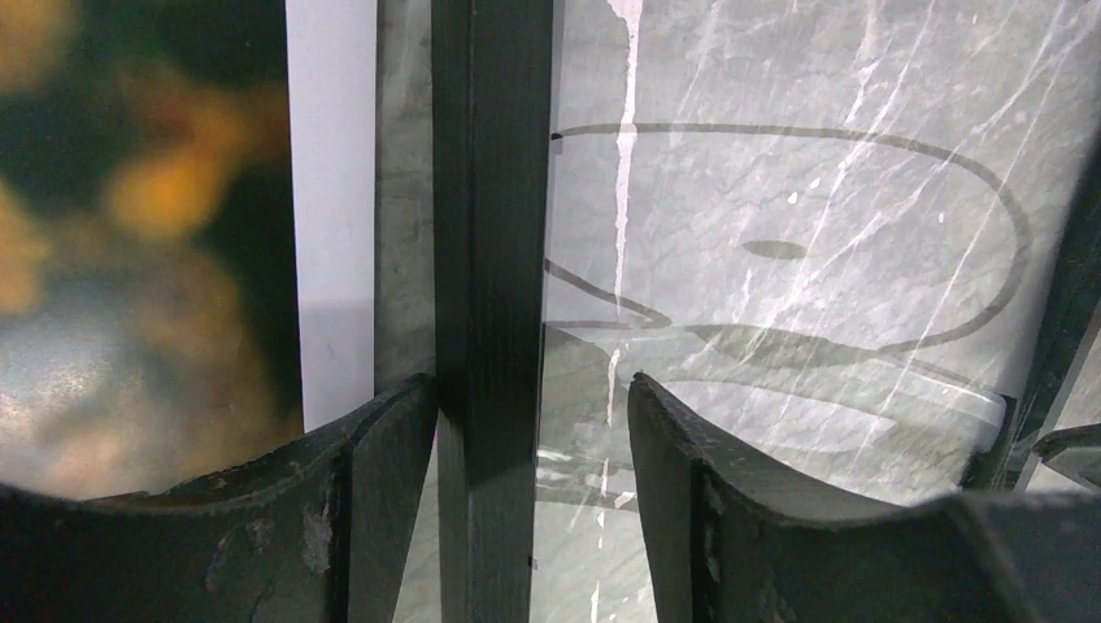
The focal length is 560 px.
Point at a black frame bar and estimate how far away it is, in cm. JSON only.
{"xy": [491, 33], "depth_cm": 11.6}
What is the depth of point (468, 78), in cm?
11.6
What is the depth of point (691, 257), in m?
0.18
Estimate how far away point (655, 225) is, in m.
0.17
